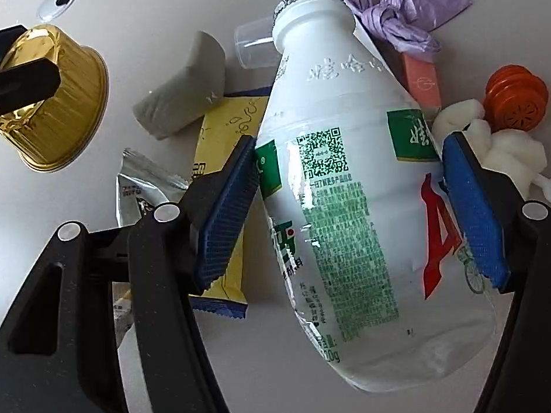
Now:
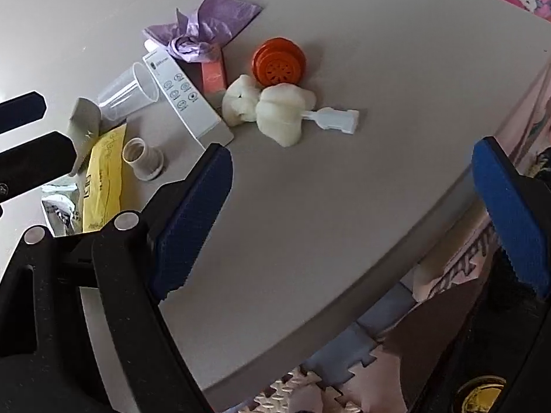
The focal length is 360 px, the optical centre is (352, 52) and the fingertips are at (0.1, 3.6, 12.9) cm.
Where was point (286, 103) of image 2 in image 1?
[528, 160]
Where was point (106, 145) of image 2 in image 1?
[239, 122]
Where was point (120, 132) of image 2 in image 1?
[260, 106]
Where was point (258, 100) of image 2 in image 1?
[493, 144]
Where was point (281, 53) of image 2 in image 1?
[534, 94]
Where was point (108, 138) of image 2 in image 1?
[241, 110]
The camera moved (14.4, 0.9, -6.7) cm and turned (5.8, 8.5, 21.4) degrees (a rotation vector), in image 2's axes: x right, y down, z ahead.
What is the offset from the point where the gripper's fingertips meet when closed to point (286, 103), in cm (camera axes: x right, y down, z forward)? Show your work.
Match in image 1: (528, 160)
Lens distortion: too large to triangulate
Depth by eye ≈ 25.9 cm
Right of the camera ≈ -4.9 cm
Down from the camera ≈ 3.7 cm
Offset = (right, down, depth) - fingertips = (-4.9, 3.7, 25.9) - (0.1, 3.6, 12.9) = (-5.0, 0.1, 13.0) cm
Is that point where the fingertips would close? no
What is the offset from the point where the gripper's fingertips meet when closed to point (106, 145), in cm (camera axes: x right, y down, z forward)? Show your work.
Match in image 1: (239, 122)
Lens distortion: too large to triangulate
Depth by eye ≈ 25.6 cm
Right of the camera ≈ -21.8 cm
Down from the camera ≈ 8.2 cm
Offset = (right, down, depth) - fingertips = (-21.8, 8.2, 25.6) - (0.1, 3.6, 12.9) = (-21.9, 4.6, 12.7) cm
Is that point where the fingertips would close? no
